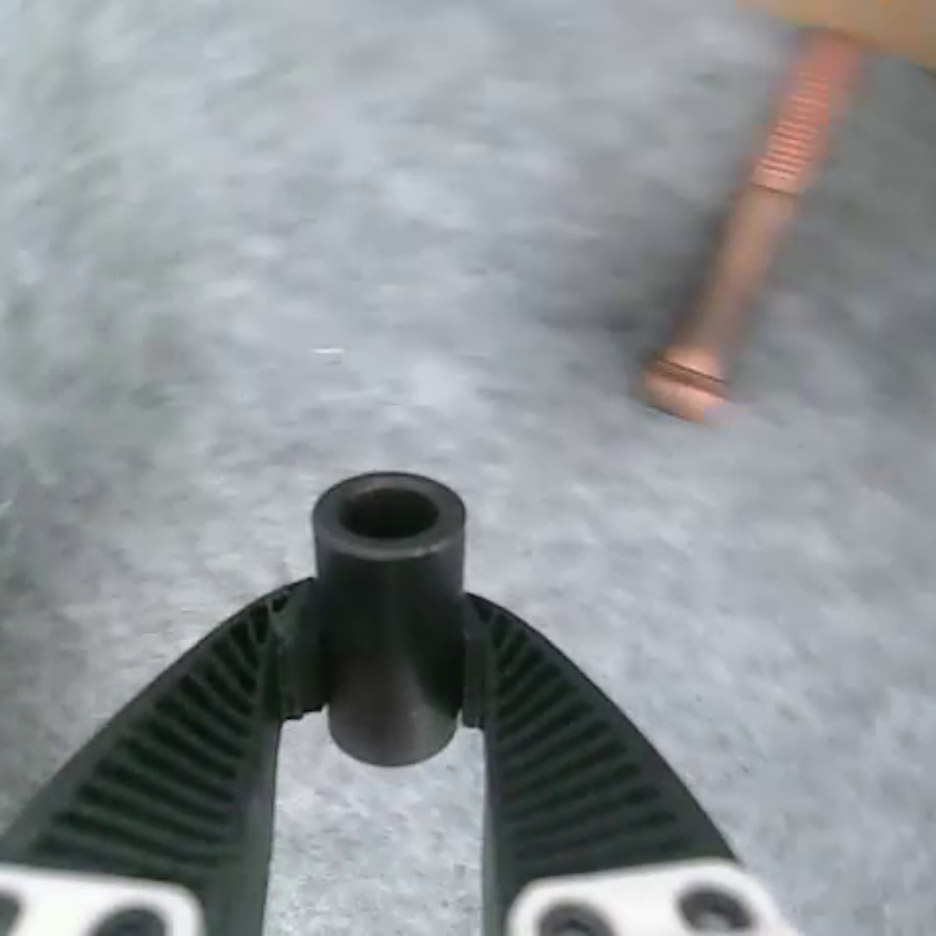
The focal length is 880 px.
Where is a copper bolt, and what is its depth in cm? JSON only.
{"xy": [685, 379], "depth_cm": 16.9}
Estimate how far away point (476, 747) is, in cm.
20.8
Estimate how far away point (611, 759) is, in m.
0.095
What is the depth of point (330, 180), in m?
0.179
